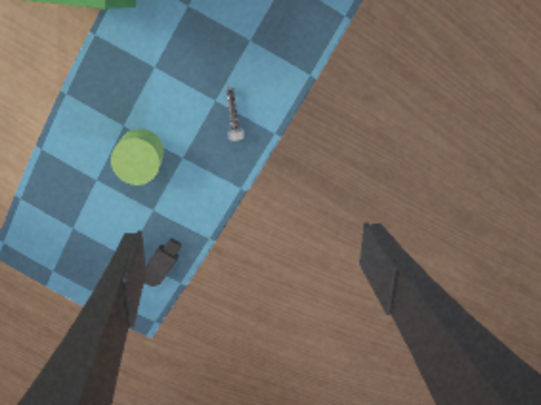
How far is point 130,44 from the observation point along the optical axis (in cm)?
29.5

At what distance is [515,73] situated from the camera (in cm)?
113.3

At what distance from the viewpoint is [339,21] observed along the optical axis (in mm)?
303

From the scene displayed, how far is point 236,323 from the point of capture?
136.1 centimetres

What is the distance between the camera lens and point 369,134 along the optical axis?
1159mm

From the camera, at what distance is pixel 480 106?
1.159 metres

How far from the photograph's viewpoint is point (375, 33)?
3.462 feet

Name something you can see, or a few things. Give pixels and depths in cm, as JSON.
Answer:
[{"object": "plug", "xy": [161, 262], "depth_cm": 35.3}, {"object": "cylinder", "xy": [138, 157], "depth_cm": 30.3}, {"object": "bolt", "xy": [234, 121], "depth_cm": 31.6}]
